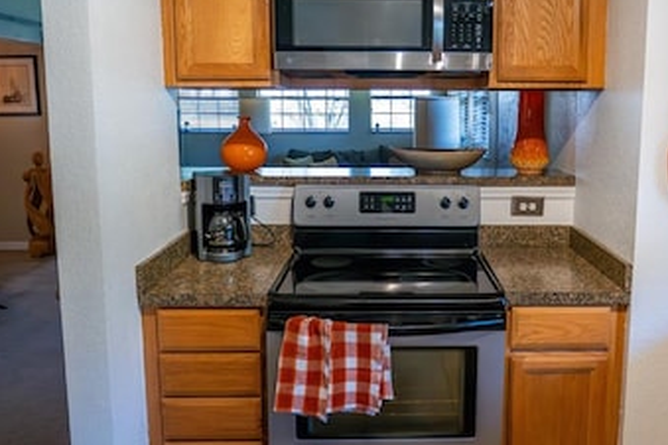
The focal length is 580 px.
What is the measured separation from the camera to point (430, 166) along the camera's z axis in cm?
234

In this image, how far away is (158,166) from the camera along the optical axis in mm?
2085

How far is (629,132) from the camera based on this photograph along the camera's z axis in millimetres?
1734

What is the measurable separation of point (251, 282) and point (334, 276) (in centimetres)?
27

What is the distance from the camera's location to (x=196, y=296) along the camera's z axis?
190cm

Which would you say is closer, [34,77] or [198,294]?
[198,294]

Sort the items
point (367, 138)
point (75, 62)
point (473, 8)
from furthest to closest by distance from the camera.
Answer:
point (367, 138) > point (473, 8) > point (75, 62)

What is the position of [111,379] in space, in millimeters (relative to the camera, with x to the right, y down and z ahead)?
(-611, 431, 1770)

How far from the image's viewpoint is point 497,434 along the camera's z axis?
1.83 metres

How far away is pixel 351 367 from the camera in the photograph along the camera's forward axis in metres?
1.76

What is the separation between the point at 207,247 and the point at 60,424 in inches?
53.6

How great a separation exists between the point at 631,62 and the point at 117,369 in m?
1.80

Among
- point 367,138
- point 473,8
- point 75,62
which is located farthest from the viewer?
point 367,138

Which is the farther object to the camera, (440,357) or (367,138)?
(367,138)

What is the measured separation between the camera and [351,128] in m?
5.69

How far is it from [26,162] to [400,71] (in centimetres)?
529

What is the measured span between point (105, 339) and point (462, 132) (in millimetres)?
2013

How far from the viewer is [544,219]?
227cm

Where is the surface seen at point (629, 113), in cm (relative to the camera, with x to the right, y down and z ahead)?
(94, -35, 173)

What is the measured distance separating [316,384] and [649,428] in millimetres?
1081

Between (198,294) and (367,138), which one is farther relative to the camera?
(367,138)

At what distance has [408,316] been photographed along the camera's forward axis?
5.78 ft

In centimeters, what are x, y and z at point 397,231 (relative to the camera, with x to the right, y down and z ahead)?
(25, 3, 224)
